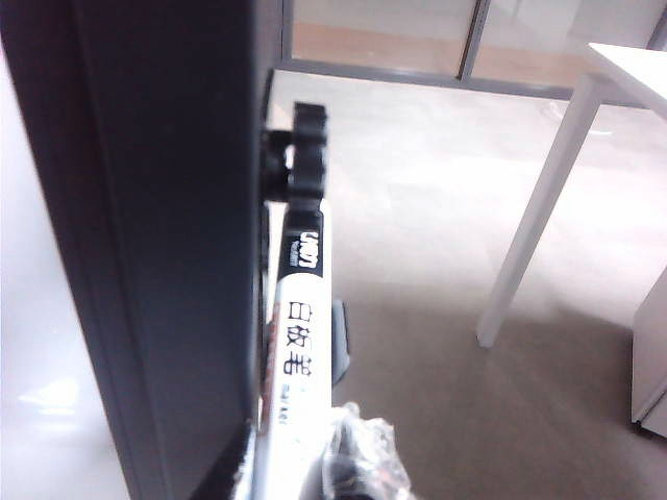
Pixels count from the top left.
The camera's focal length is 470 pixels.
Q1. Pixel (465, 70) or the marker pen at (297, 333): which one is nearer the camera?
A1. marker pen at (297, 333)

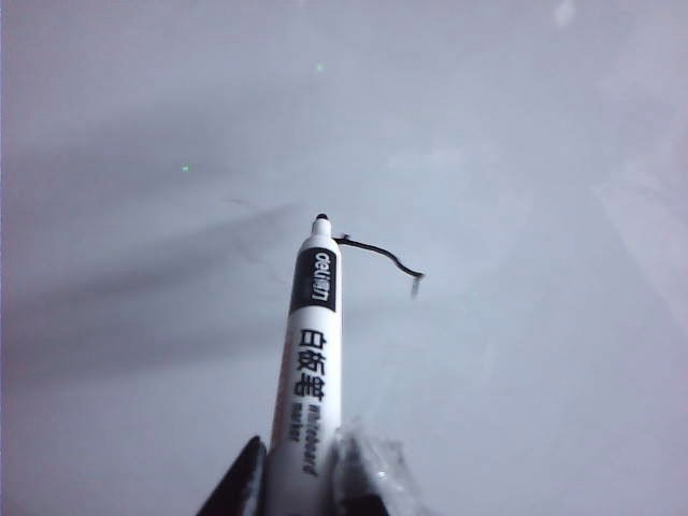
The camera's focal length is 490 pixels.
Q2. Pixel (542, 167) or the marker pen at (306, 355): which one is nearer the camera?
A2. marker pen at (306, 355)

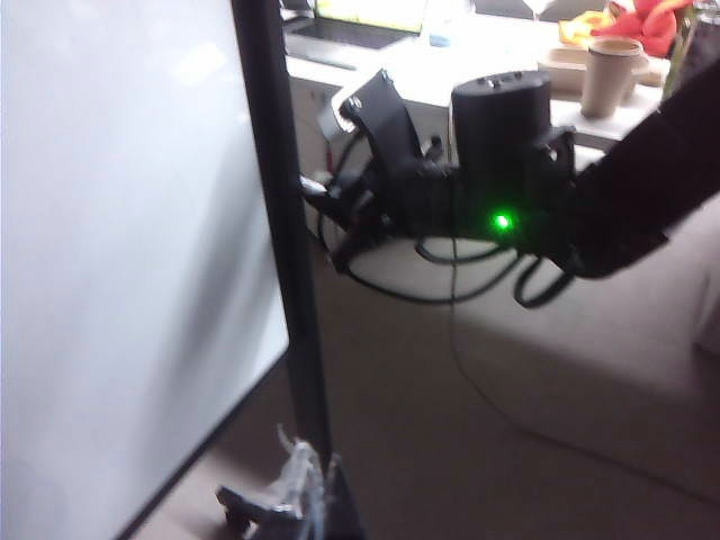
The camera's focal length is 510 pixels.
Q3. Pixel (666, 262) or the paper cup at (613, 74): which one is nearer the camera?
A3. paper cup at (613, 74)

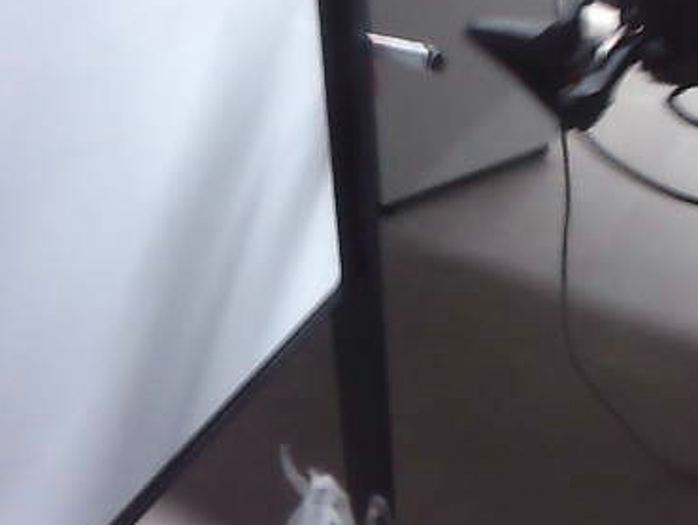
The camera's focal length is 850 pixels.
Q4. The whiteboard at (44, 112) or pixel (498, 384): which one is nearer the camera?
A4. whiteboard at (44, 112)

